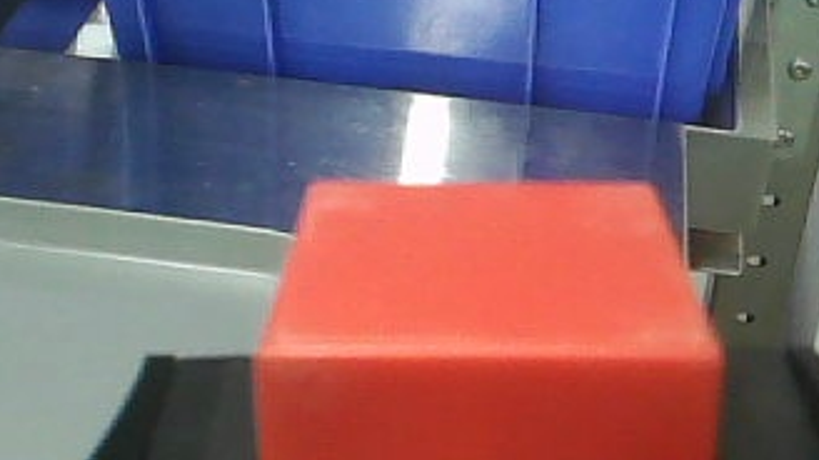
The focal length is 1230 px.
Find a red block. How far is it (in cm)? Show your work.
Position in the image: (490, 406)
Endpoints: (260, 455), (717, 455)
Apparent size = 717 - 260 = 457 px
True size ≈ 3.2 cm
Depth = focal length · true size / apparent size = 1230 · 3.2 / 457 = 8.6 cm
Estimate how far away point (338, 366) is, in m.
0.084
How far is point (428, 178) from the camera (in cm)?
55.5
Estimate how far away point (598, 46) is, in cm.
60.8
